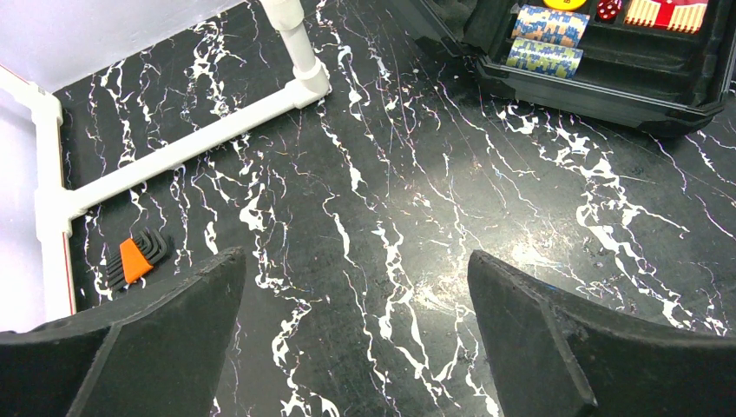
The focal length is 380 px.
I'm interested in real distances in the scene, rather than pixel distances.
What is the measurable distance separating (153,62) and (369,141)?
370 mm

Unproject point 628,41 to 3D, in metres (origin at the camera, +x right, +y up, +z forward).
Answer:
(0.279, 0.178, 0.386)

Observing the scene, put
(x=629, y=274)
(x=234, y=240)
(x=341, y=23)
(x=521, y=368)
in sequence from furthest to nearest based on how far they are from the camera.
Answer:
(x=341, y=23)
(x=234, y=240)
(x=629, y=274)
(x=521, y=368)

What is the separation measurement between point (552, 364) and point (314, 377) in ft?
0.997

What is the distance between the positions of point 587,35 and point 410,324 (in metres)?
0.360

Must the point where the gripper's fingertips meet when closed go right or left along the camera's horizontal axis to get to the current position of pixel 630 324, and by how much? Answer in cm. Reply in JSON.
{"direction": "right", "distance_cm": 5.8}

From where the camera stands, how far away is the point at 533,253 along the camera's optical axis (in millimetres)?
351

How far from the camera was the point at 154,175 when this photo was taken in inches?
18.70

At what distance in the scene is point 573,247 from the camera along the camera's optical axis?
0.346m

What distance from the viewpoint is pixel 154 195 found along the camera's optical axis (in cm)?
46.4

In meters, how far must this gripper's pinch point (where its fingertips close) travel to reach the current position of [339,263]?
0.239

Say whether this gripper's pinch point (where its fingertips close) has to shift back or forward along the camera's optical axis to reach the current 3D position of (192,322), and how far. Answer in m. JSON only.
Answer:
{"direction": "back", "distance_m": 0.046}

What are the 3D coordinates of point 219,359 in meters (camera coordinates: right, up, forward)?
(-0.047, -0.049, 0.124)

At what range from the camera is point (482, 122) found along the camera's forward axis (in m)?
0.410

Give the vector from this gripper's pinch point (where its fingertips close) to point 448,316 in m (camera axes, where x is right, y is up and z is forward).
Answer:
(0.083, -0.079, 0.196)

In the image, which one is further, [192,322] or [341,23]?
[341,23]

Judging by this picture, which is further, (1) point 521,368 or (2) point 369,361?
(2) point 369,361

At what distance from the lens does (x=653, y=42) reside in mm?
376

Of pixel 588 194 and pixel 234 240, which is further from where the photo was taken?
pixel 234 240

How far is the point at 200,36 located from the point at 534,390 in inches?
24.37

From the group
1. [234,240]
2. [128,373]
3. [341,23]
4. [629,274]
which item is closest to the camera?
[128,373]

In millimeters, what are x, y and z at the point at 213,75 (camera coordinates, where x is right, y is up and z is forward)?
(-206, 190, 519)

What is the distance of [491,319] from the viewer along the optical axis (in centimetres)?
12.4

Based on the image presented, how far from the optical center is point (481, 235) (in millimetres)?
367

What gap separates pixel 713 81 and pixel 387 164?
0.305m

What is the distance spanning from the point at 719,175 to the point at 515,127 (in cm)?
18.4

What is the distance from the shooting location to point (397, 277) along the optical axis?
1.207 feet
